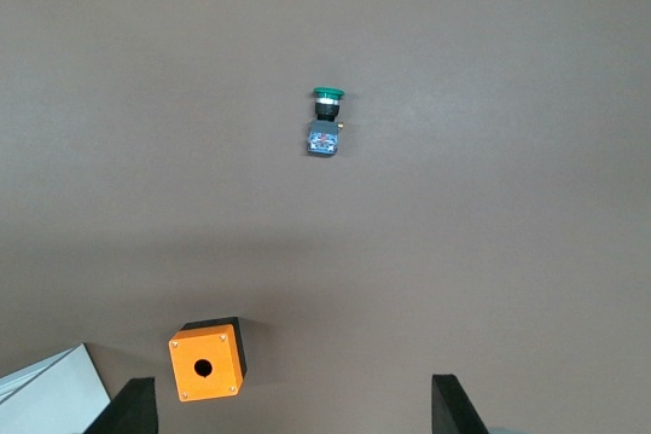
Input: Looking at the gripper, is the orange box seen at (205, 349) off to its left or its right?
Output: Left.
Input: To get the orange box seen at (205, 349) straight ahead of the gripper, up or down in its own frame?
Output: Down.
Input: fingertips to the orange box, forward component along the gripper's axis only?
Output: 0.376 metres.
